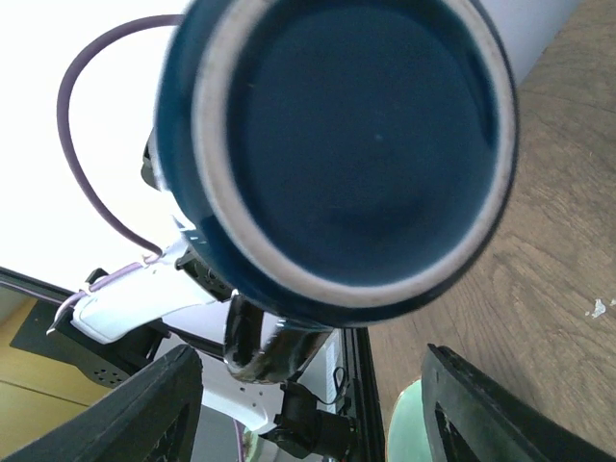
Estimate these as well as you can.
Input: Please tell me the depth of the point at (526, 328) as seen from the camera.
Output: around 370 mm
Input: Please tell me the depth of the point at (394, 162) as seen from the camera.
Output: around 87 mm
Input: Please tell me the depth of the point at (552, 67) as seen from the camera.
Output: around 491 mm
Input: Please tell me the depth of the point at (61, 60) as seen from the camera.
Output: around 588 mm
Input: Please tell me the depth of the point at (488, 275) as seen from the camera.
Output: around 454 mm
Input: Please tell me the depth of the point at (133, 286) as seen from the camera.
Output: around 375 mm
